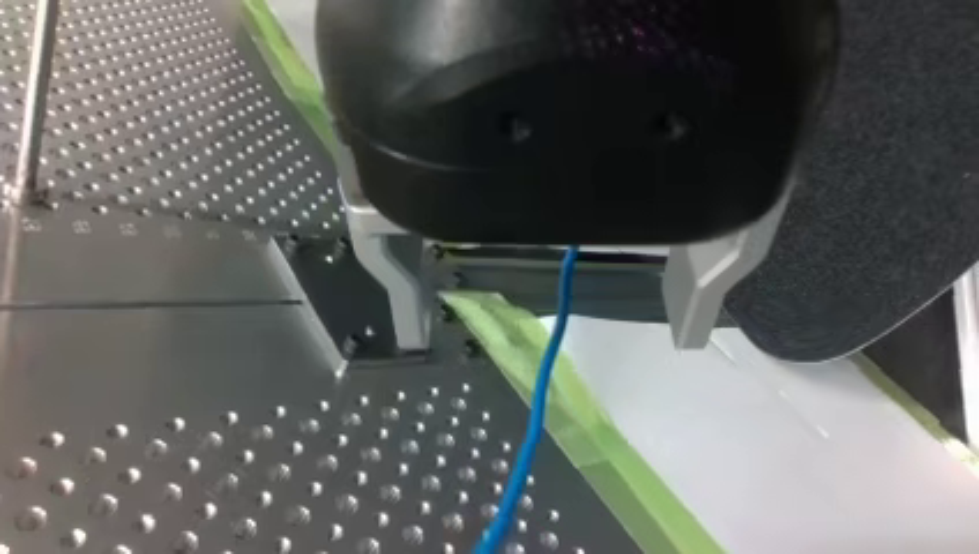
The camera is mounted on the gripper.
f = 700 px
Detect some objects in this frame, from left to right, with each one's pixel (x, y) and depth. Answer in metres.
- metal rod: [26, 185]; 0.322 m
- perforated metal plate: [123, 430]; 0.253 m
- perforated metal plate: [155, 105]; 0.448 m
- dark gray fabric pad: [885, 213]; 0.540 m

